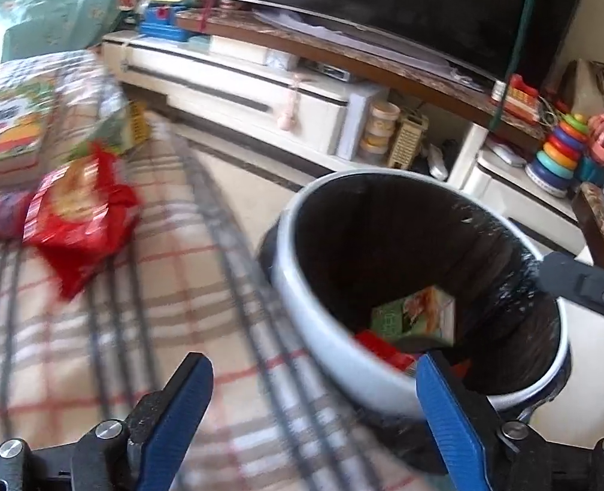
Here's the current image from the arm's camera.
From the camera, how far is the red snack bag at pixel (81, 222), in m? 0.170
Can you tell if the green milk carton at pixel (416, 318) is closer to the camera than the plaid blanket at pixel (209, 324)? no
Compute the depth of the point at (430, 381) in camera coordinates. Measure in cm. 10.0
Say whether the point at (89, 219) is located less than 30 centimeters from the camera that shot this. yes
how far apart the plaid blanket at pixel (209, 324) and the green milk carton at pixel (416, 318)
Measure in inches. 8.2
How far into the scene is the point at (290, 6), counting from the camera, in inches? 44.6
